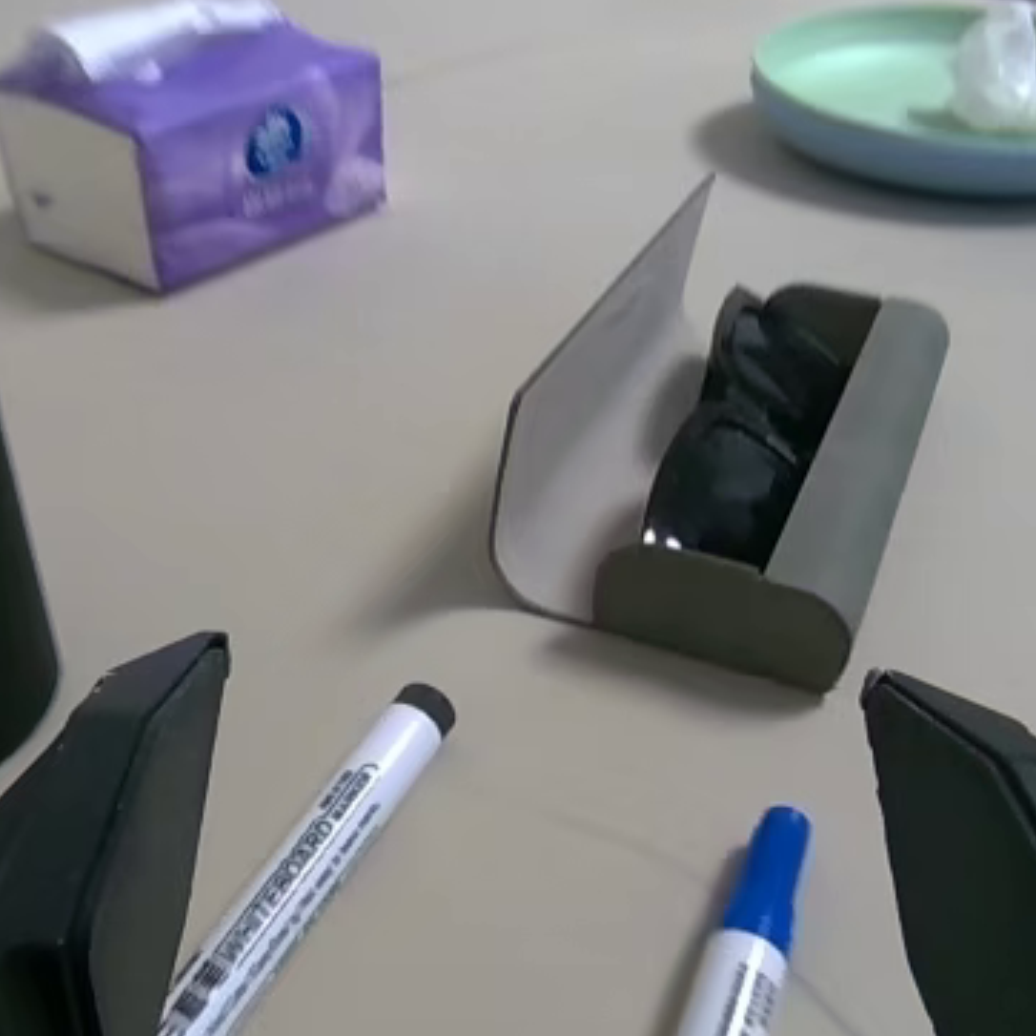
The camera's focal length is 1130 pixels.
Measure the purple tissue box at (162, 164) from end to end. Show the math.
Real size ≈ 14.7 cm
Edges: (11, 184), (383, 135)
Size in the image = √((383 - 11)² + (184 - 135)²) = 375 px
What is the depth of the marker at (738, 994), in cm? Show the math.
Real size ≈ 1.3 cm
Edges: (695, 980), (774, 1007)
Size in the image = √((774 - 695)² + (1007 - 980)²) = 83 px
Depth = focal length × real size / size in the image = 1130 × 1.3 / 83 = 17.7 cm
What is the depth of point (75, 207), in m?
0.417
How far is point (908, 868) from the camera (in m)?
0.113
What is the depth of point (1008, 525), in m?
0.303
